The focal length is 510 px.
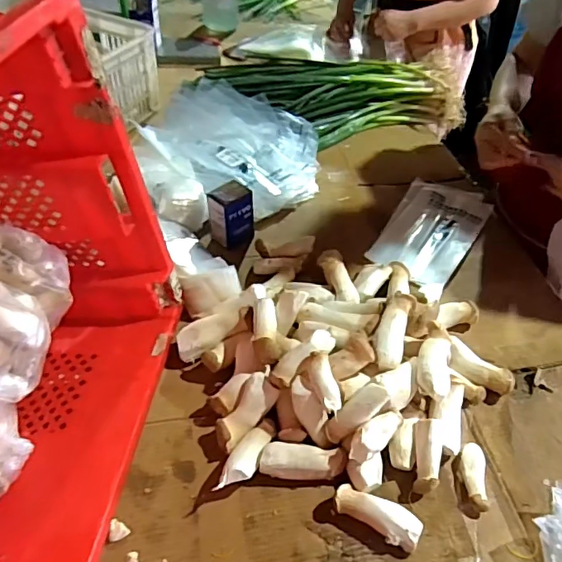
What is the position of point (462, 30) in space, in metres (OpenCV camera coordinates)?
(0.515, -0.704, 1.460)

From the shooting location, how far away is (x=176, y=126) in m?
1.138

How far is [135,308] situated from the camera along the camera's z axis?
28.09 inches

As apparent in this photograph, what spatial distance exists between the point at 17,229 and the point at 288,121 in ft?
2.119

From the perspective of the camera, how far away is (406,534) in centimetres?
52.4

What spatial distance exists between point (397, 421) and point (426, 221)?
1.539 ft

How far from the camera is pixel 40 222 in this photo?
2.104ft

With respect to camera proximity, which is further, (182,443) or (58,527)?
(182,443)

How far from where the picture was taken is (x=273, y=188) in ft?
3.236

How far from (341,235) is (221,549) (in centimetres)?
56.3

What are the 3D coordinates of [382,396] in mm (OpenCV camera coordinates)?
(119, 135, 582)

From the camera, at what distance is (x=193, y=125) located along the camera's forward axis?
113.1 cm

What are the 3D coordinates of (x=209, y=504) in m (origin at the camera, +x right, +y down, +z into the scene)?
(-0.081, 0.255, 0.575)

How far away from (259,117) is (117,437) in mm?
735

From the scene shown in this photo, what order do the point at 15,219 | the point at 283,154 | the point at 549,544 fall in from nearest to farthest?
the point at 549,544 → the point at 15,219 → the point at 283,154

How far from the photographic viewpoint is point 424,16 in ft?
4.650

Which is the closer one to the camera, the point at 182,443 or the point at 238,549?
the point at 238,549

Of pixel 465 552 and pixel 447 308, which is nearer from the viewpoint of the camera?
pixel 465 552

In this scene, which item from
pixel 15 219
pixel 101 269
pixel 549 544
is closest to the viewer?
pixel 549 544

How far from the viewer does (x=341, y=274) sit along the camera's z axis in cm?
79.0

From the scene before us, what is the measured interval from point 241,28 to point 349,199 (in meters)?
0.924

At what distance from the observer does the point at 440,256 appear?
880 mm

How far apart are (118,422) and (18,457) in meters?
0.106
